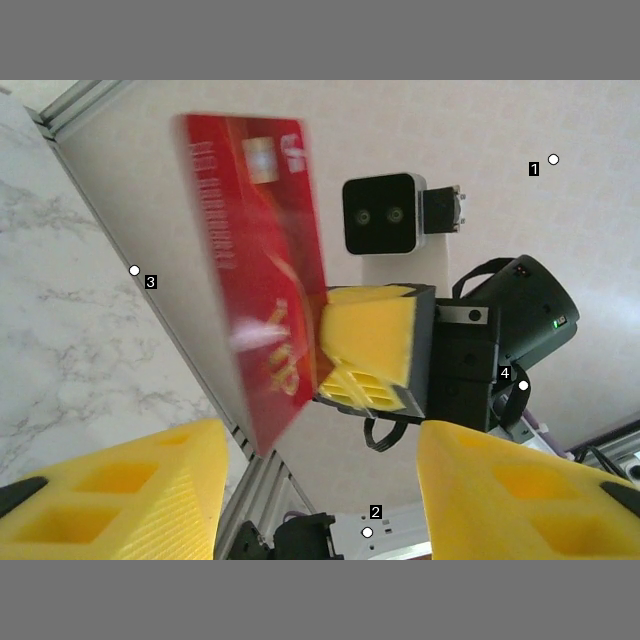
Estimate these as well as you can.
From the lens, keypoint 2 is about 442 millimetres away.
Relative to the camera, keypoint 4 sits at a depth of 285 millimetres.
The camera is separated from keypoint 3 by 734 millimetres.
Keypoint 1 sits 618 millimetres from the camera.
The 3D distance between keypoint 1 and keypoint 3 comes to 749 millimetres.
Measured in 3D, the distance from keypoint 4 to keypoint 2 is 267 millimetres.
